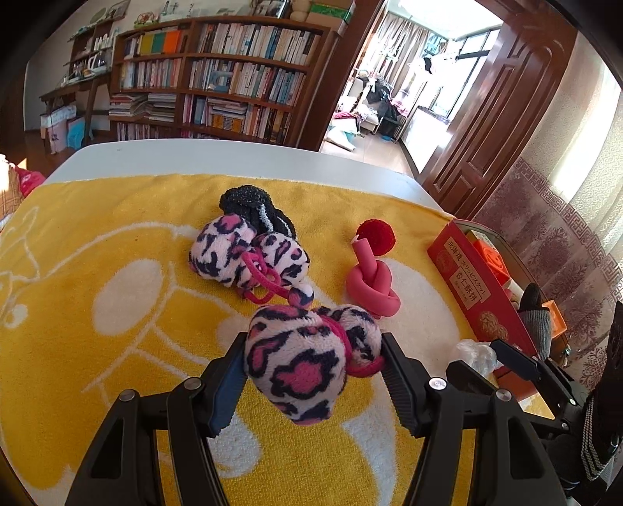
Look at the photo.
What distance is the surface at (285,191) from the camera at? Tell me briefly. -> 29.5 cm.
closer one? the surface at (301,111) / the surface at (245,397)
Tell me briefly. -> The surface at (245,397) is closer.
The surface at (164,109) vs the surface at (338,154), which is nearer the lens? Tell me briefly. -> The surface at (164,109) is in front.
How far away does the surface at (400,143) sit from the point where this was shot? Tell me briefly. -> I'd estimate 393.1 cm.
what depth is the surface at (139,262) at
Tell me briefly. -> Close to 16.1 cm.
Checking: how far is the surface at (245,397) from the surface at (338,154)? Tell me briefly. -> About 276.8 cm apart.
